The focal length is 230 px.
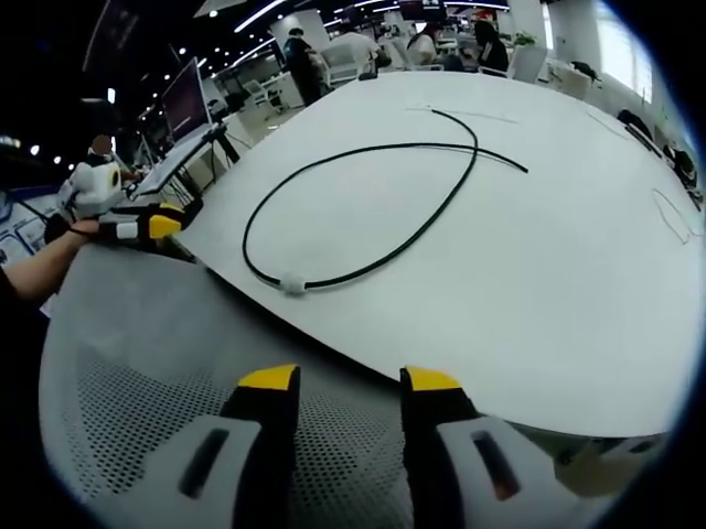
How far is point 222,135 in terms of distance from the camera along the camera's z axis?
2.010 ft

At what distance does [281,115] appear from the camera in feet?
11.74

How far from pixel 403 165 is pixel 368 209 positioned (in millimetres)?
112

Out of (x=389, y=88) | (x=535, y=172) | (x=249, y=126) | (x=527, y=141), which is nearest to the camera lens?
(x=535, y=172)

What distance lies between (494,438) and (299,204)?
37.8 centimetres

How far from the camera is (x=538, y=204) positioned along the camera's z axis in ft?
0.77

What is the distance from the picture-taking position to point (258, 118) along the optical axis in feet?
12.76

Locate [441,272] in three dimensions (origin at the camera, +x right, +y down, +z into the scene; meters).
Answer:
(0.091, 0.005, 0.229)

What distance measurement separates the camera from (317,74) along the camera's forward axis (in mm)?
2568

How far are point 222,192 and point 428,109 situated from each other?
1.861 feet

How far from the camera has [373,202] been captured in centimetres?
31.6

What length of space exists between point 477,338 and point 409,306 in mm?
73

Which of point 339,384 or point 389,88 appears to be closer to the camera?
point 339,384

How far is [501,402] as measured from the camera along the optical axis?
0.14m

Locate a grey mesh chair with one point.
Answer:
(132, 364)

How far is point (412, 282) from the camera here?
233 mm

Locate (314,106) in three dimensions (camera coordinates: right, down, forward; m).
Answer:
(-0.146, -0.614, 0.725)

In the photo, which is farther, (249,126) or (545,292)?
(249,126)
